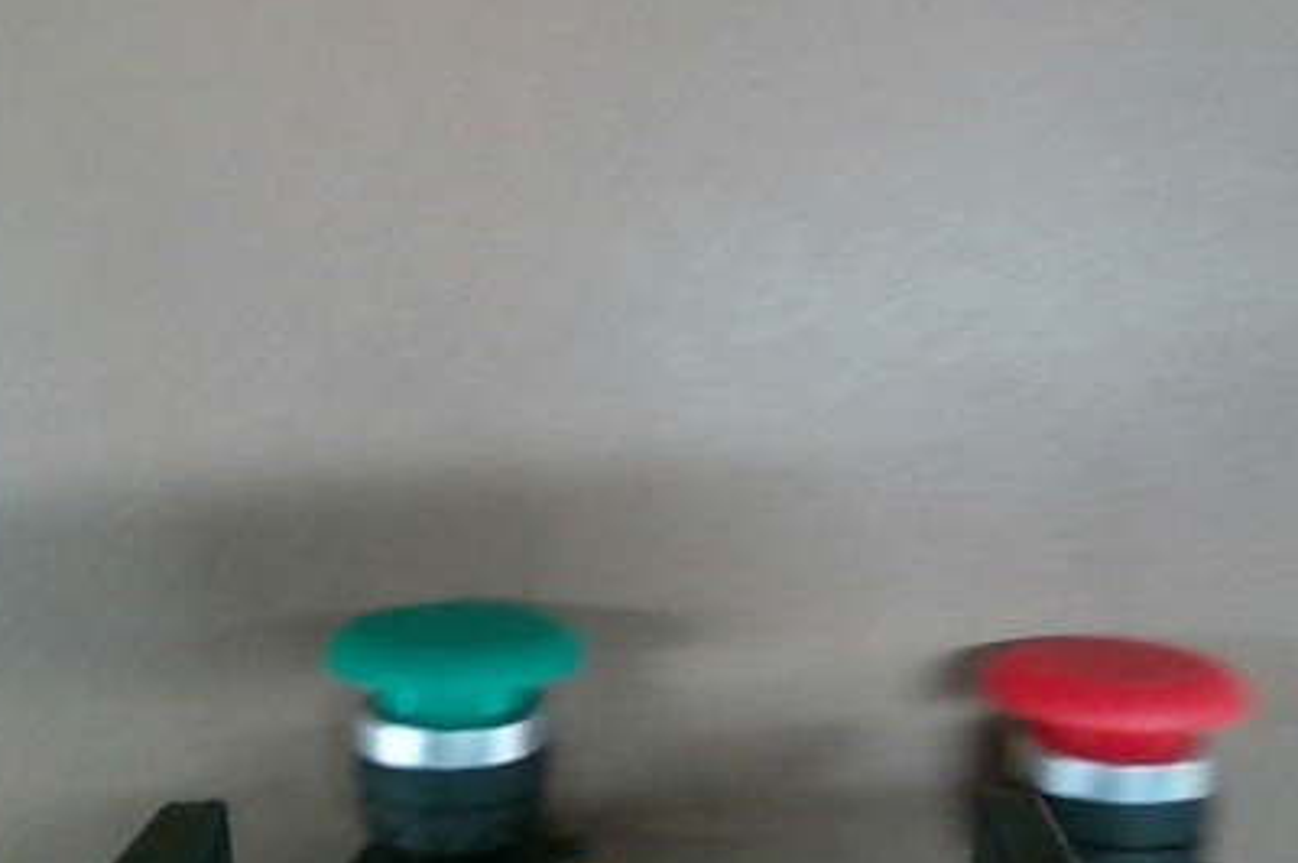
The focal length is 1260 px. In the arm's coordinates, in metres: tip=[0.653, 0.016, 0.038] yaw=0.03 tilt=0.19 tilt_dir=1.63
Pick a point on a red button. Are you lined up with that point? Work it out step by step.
Red button: at (1108, 699)
Where the gripper would land: (619, 743)
Error right in the picture ≈ 0.071 m
Error up in the picture ≈ 0.012 m
Picture right, in the arm's axes = (cos(yaw), sin(yaw)) = (cos(0.03), sin(0.03)) = (1.000, 0.030)
Picture up, in the arm's axes = (-sin(yaw), cos(yaw)) = (-0.030, 1.000)
Move = error right * picture right + error up * picture up = 0.071 * (1.000, 0.030) + 0.012 * (-0.030, 1.000) = (0.071, 0.014) m
Target = tip + move = (0.653, 0.016) + (0.071, 0.014) = (0.724, 0.030) m
Length of the move = sqrt(0.071^2 + 0.014^2) = 0.072 m
Lined up (within 0.02 m)? 0.072 >= 0.02, so no
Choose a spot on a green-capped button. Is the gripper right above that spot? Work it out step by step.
Green-capped button: at (452, 663)
Where the gripper would land: (619, 743)
Error right in the picture ≈ -0.022 m
Error up in the picture ≈ 0.018 m
Picture right, in the arm's axes = (cos(yaw), sin(yaw)) = (cos(0.03), sin(0.03)) = (1.000, 0.030)
Picture up, in the arm's axes = (-sin(yaw), cos(yaw)) = (-0.030, 1.000)
Move = error right * picture right + error up * picture up = -0.022 * (1.000, 0.030) + 0.018 * (-0.030, 1.000) = (-0.023, 0.017) m
Target = tip + move = (0.653, 0.016) + (-0.023, 0.017) = (0.630, 0.033) m
Length of the move = sqrt((-0.023)^2 + 0.017^2) = 0.029 m
Lined up (within 0.02 m)? 0.029 >= 0.02, so no
